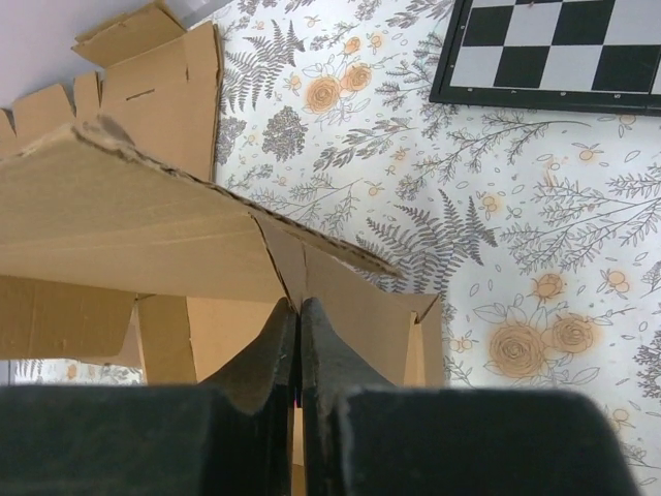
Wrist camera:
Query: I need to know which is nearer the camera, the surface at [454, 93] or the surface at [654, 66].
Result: surface at [654, 66]
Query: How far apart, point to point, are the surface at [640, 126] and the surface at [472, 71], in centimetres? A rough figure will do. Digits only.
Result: 13
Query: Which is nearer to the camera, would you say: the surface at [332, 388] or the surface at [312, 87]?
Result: surface at [332, 388]
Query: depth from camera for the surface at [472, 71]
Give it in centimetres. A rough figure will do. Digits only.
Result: 39
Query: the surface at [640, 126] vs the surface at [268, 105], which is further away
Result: surface at [268, 105]
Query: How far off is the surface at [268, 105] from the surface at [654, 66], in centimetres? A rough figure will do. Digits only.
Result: 35
